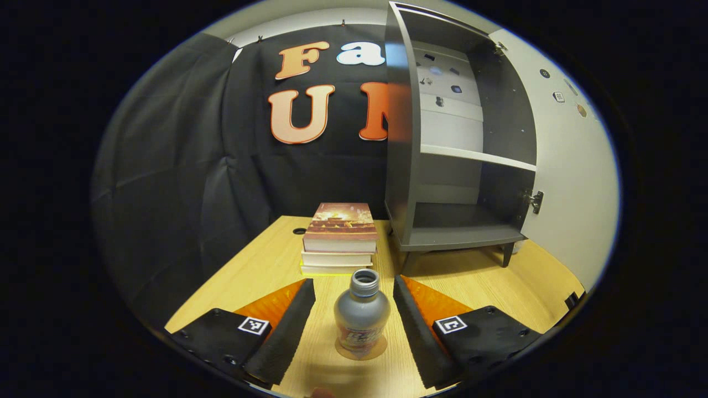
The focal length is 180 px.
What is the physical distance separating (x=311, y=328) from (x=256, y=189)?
82.4 cm

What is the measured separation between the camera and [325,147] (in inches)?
28.73

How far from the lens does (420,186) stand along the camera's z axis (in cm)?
55.6

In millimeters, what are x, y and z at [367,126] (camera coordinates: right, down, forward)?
(62, -346, 659)

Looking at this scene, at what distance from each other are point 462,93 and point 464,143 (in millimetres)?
228

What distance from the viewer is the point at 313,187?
80.1cm

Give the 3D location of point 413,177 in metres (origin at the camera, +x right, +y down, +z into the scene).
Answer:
(0.102, -0.046, 0.281)

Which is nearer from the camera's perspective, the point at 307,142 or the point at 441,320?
the point at 441,320

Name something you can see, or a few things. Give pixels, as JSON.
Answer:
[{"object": "thin brown coaster", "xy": [362, 351]}]

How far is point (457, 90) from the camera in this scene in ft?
1.409

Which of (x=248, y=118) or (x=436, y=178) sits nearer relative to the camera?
(x=436, y=178)

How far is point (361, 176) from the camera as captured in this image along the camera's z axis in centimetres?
74.2

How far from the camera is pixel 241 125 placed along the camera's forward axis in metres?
0.721

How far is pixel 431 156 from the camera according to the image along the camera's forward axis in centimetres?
52.5

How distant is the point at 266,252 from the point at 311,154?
0.497 meters

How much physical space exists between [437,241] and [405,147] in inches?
8.72

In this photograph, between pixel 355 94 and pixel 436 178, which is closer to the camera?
pixel 436 178

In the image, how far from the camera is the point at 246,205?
0.856 meters
